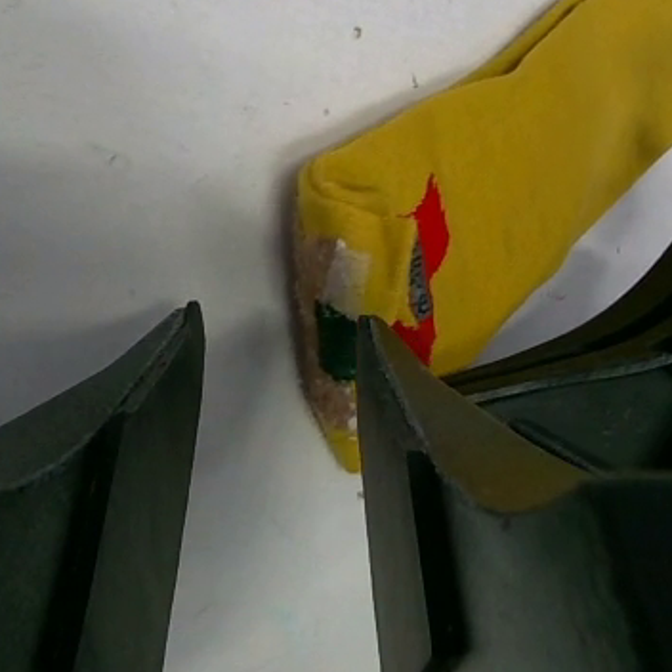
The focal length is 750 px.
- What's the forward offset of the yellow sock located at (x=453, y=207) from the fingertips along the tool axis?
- Around 5.8 centimetres
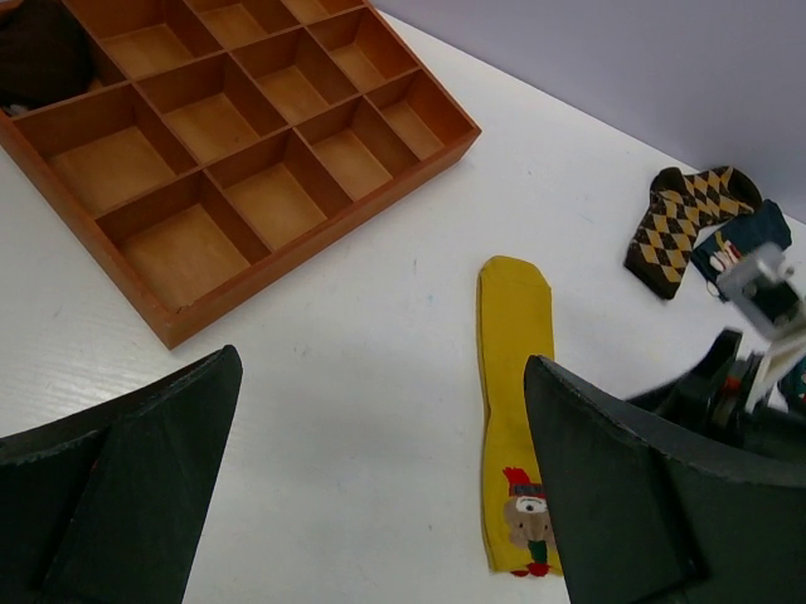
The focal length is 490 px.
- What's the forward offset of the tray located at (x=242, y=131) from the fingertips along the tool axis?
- Around 31.1 centimetres
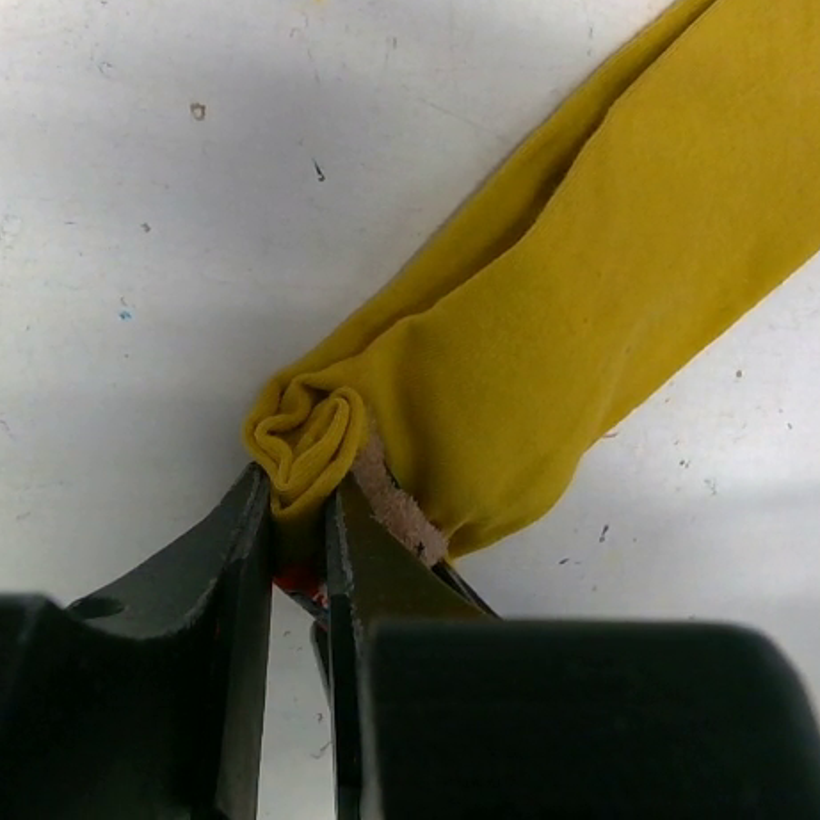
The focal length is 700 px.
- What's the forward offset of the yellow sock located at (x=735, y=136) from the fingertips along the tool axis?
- Around 7.2 centimetres
